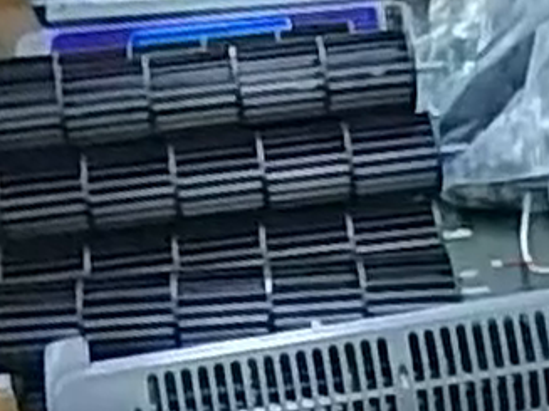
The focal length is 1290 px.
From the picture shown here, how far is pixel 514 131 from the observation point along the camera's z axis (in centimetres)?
71.3

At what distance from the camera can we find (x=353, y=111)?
62.9 cm

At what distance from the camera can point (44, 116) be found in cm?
62.0

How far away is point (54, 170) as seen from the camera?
0.634 meters

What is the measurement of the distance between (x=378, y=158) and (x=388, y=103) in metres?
0.027

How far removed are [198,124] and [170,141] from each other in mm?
19

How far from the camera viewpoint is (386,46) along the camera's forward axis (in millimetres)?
622

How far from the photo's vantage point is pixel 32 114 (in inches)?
24.59

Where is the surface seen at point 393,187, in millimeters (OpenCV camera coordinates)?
(58, -9, 629)

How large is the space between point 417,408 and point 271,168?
0.475ft

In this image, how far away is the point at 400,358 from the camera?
1.795 ft

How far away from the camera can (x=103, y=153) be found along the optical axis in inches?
24.69

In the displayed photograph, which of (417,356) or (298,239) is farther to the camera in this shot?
(298,239)

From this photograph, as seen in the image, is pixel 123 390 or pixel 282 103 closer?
pixel 123 390

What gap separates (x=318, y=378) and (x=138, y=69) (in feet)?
0.601

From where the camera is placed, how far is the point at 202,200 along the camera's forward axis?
62.5cm

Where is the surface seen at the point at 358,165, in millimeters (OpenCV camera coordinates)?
(41, -19, 626)

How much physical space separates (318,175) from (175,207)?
71mm

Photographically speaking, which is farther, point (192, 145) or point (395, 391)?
point (192, 145)

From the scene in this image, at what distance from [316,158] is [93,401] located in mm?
167

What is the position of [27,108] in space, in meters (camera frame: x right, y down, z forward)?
(-0.119, -0.047, 0.623)
